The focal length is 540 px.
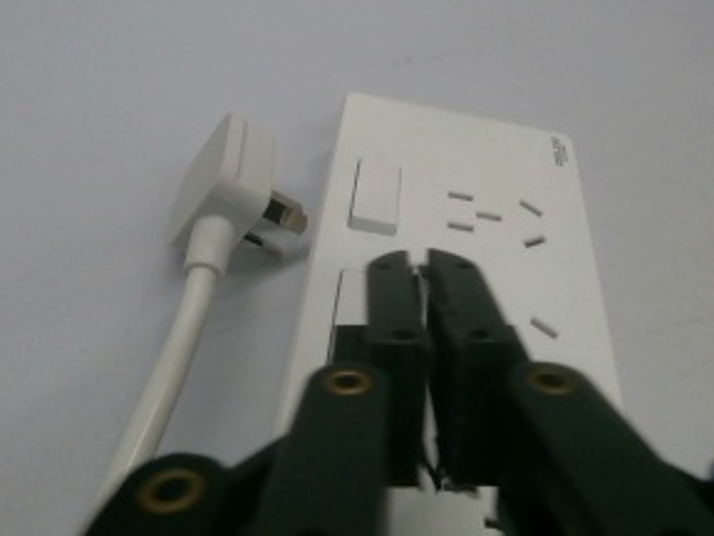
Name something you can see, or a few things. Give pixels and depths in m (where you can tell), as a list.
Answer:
- power strip [506, 254]: 0.159 m
- cord [162, 378]

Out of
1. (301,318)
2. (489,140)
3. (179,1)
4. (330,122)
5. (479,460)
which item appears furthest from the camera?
(179,1)

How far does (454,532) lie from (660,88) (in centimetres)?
25.4

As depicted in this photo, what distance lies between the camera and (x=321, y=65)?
0.240 meters

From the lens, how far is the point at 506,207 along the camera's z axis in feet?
0.560

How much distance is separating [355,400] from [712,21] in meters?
0.377

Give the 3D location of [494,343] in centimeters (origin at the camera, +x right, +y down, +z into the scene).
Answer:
(1.9, 1.1, 7.6)

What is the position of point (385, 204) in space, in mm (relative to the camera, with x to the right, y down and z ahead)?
(8, -19, 160)

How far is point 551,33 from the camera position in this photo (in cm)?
28.5

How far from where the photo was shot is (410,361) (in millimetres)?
78

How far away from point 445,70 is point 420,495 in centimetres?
20.0

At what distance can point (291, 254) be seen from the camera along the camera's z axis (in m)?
0.178

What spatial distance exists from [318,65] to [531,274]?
141mm

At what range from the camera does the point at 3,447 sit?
131mm

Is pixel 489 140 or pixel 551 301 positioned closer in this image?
pixel 551 301

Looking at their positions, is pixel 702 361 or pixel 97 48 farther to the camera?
pixel 97 48

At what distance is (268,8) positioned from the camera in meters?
0.260

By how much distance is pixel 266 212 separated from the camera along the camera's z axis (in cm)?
16.1
